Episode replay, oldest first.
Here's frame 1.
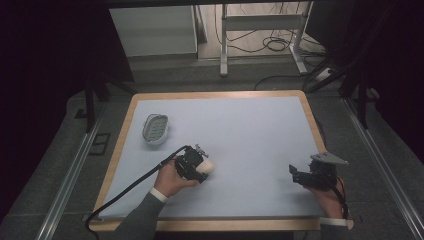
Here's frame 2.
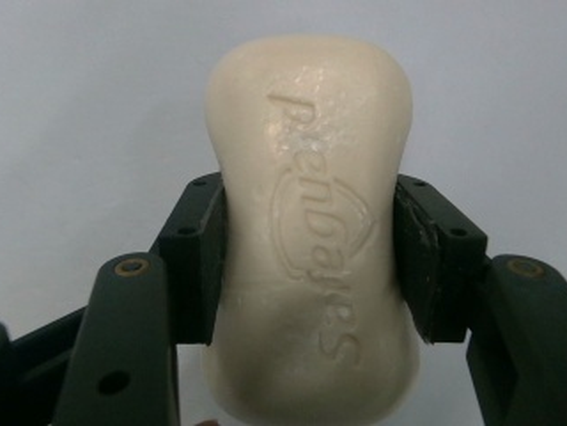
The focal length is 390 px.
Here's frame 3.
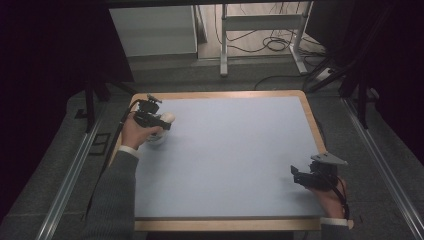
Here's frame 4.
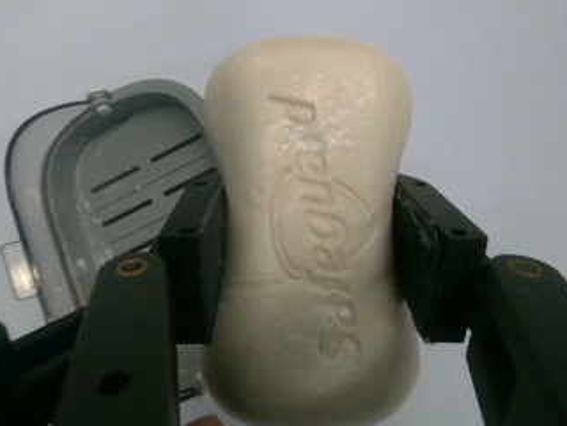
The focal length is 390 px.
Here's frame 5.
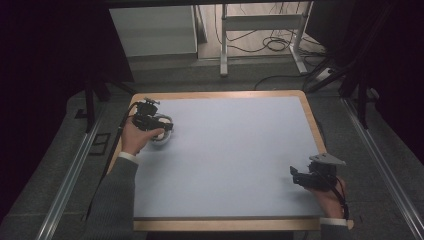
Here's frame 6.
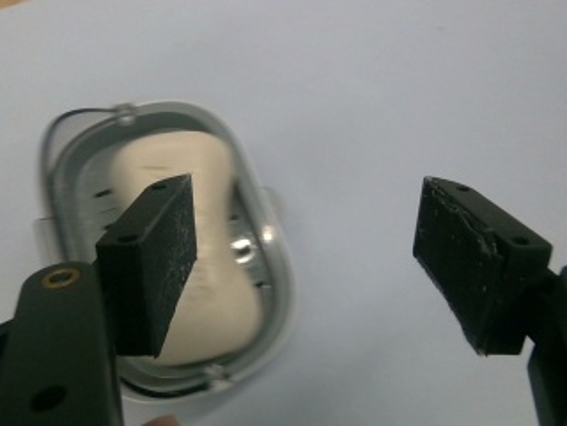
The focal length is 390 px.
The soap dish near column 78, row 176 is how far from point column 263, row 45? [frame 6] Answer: 0.138 meters.
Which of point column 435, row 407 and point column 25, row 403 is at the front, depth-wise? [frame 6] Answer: Point column 25, row 403.
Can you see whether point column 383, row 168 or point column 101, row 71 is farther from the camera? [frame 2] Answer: Point column 101, row 71.
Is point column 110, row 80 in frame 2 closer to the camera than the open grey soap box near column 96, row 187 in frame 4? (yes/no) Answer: Yes.
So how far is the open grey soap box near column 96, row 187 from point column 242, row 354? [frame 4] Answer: 0.114 meters.
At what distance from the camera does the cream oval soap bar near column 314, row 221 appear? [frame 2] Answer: 0.091 meters.
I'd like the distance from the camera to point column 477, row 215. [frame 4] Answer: 0.210 meters.
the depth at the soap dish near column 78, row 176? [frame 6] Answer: 0.176 meters.
